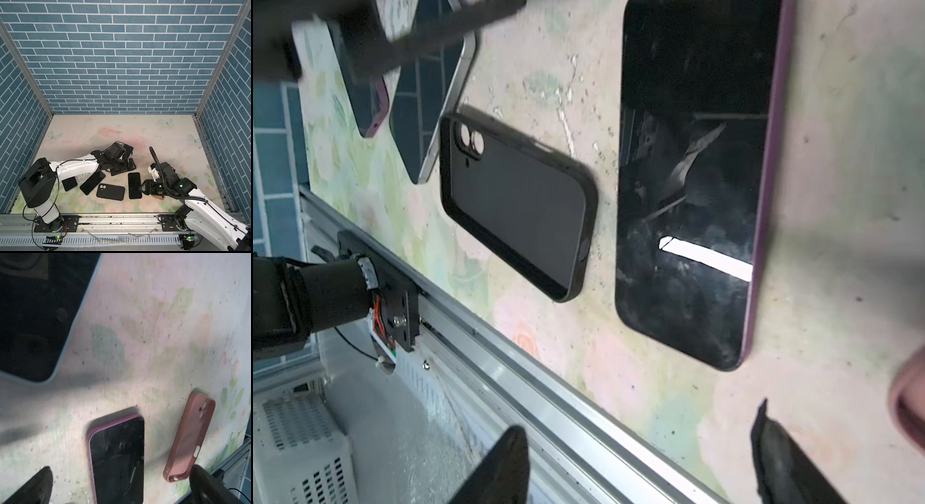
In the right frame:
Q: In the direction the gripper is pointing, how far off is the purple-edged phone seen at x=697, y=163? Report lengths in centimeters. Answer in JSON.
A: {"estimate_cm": 8.7}
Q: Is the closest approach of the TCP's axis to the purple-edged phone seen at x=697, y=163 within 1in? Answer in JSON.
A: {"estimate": false}
